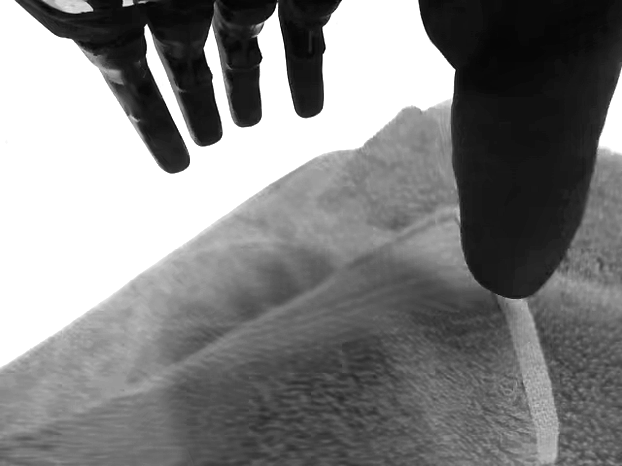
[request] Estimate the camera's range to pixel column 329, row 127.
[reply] 56.9 centimetres
